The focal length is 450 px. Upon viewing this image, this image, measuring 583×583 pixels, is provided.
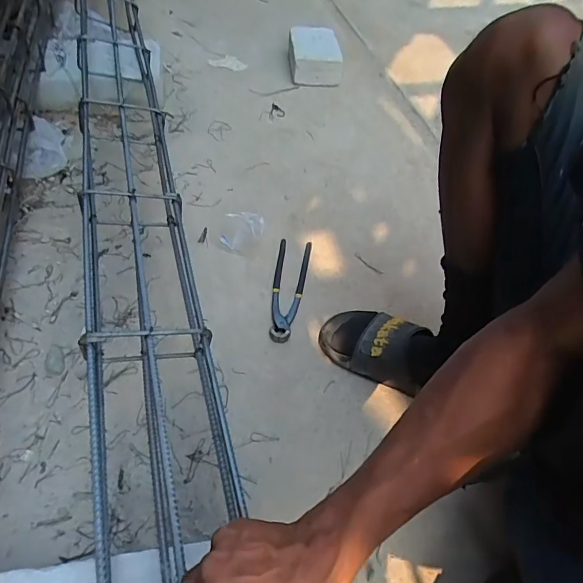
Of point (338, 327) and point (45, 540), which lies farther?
point (338, 327)

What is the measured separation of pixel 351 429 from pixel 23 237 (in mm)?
626

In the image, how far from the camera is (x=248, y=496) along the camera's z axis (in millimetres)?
537

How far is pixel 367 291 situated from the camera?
2.426 feet

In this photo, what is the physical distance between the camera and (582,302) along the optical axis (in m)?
0.289

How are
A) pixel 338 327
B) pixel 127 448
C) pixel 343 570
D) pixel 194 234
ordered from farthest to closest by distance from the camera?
pixel 194 234, pixel 338 327, pixel 127 448, pixel 343 570

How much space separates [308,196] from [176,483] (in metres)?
0.562

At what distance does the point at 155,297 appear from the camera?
2.286ft

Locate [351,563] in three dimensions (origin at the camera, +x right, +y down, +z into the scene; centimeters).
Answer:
(4.1, 18.7, 30.8)

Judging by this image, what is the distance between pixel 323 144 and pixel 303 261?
382 millimetres

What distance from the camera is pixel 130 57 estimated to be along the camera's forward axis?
98.6 cm

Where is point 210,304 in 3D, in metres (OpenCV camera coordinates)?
(-0.128, 0.021, 0.707)

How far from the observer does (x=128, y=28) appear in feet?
3.634

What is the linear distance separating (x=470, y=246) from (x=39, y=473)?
56.5cm

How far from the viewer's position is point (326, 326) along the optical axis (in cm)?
67.8

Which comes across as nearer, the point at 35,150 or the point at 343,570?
the point at 343,570

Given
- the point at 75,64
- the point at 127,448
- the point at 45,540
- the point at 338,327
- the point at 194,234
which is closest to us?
the point at 45,540

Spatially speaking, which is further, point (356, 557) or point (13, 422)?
point (13, 422)

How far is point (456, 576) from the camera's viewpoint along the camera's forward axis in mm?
512

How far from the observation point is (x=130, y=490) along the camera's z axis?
528 millimetres

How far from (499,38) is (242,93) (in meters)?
0.824

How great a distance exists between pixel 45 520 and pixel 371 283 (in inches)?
21.72

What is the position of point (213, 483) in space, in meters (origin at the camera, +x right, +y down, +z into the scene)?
(-0.094, 0.231, 0.539)
